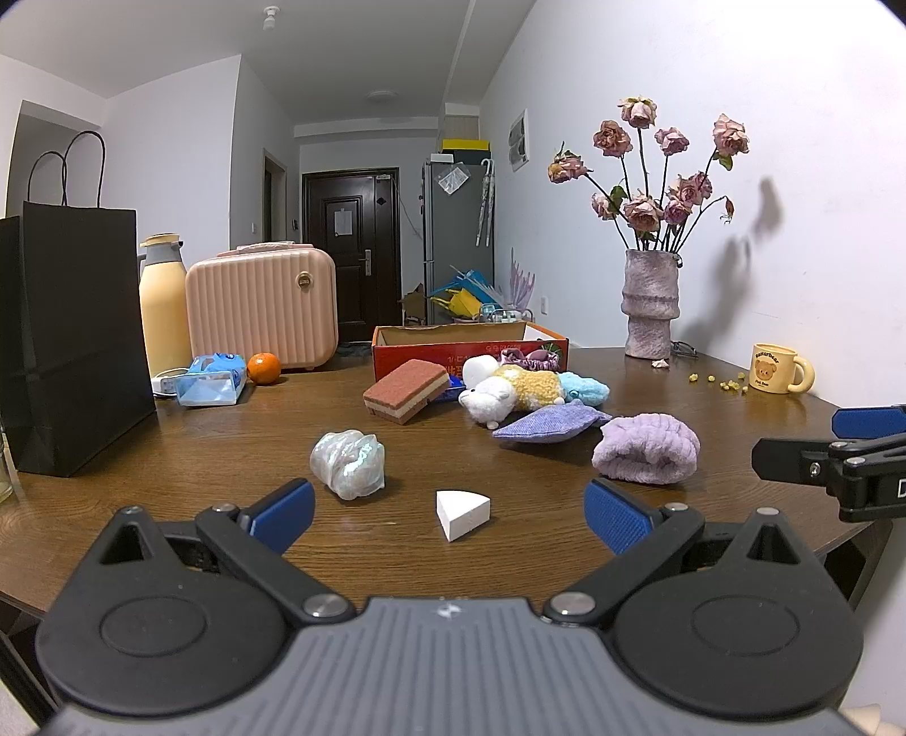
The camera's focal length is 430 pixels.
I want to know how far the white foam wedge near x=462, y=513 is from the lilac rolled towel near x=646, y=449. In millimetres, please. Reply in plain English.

The vector from the white foam wedge near x=462, y=513 to the lilac rolled towel near x=646, y=449 has a length of 172 millimetres.

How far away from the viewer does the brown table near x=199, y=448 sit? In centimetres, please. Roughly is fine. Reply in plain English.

From where the picture was taken, the brown table near x=199, y=448 is about 45 centimetres away.

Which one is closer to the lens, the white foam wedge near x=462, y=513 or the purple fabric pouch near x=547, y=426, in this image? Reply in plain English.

Between the white foam wedge near x=462, y=513 and the purple fabric pouch near x=547, y=426, the one that comes first in depth is the white foam wedge.

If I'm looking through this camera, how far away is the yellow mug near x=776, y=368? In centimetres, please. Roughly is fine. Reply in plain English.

The yellow mug near x=776, y=368 lies at roughly 60 centimetres from the camera.

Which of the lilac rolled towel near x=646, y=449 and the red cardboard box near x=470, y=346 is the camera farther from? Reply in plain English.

Looking at the lilac rolled towel near x=646, y=449 and the red cardboard box near x=470, y=346, the one further back is the red cardboard box.

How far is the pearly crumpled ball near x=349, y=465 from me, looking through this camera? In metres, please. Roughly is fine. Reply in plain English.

The camera is separated from the pearly crumpled ball near x=349, y=465 by 0.35 metres.

